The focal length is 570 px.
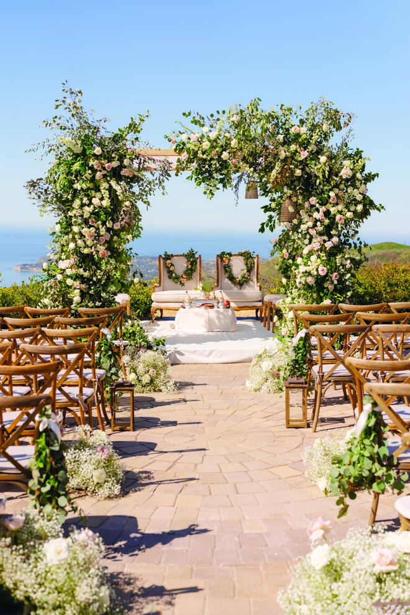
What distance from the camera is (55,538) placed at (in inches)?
93.6

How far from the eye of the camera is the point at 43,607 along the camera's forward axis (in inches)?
86.0

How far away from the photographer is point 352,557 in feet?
7.38

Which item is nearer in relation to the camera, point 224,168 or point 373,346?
point 373,346

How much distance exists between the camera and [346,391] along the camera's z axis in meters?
6.13

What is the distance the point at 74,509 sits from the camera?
2.81 metres

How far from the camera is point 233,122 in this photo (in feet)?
24.3

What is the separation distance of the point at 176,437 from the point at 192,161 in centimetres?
419

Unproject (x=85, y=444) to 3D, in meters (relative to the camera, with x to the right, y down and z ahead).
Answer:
(-0.83, 0.95, 3.98)

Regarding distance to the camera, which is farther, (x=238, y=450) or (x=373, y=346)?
(x=373, y=346)

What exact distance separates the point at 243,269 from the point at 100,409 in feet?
23.1

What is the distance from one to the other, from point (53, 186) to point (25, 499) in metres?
4.36

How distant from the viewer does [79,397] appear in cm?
439

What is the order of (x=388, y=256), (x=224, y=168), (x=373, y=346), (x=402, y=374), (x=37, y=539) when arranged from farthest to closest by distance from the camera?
(x=388, y=256) → (x=224, y=168) → (x=373, y=346) → (x=402, y=374) → (x=37, y=539)

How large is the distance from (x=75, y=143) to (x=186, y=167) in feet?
5.41

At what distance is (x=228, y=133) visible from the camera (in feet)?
24.8

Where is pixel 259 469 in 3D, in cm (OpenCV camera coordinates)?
(39, 117, 410)

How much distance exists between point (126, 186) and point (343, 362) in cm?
368

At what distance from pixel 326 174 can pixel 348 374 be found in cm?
319

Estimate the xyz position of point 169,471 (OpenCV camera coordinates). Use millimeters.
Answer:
(-255, 1174, 4078)

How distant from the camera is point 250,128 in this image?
24.4ft

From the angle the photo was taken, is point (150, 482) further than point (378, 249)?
No

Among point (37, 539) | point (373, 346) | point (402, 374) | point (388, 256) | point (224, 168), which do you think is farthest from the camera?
point (388, 256)
